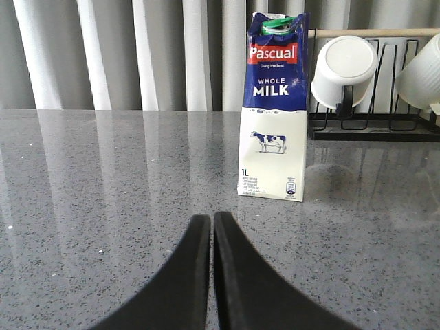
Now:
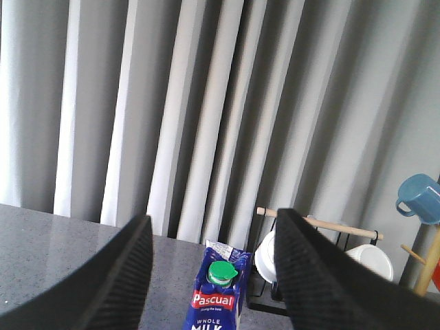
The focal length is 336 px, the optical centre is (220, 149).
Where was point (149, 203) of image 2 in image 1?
[187, 77]
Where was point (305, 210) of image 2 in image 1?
hidden
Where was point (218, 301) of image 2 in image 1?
[278, 55]
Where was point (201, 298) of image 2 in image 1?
[258, 50]
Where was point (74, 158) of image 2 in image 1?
[100, 42]
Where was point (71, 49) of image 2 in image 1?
out of view
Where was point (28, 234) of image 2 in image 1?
[73, 121]
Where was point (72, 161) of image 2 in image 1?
[99, 46]
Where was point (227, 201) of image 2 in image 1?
hidden
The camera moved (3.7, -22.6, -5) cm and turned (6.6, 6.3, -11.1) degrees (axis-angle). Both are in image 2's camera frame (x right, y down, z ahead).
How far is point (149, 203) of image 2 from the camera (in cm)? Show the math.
Match in image 1: (187, 77)
Lens distortion: small
Without the rotation = (187, 77) rotated by (-6.6, -6.3, 11.1) degrees = (161, 107)
Disparity in y = 107 - 203 = -96 px
Pixels from centre = 107 - 149 = -42 px
Depth = (focal length * move down - pixels from centre * move ahead) / disparity = (336 * (-22.6) - (-42) * (-5)) / (-96) = (-7593.6 - 210) / (-96) = -7803.6 / (-96) = 81.3 cm
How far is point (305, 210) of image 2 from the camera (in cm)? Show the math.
Match in image 1: hidden, so can't triangulate
Estimated depth ~ 82.5 cm
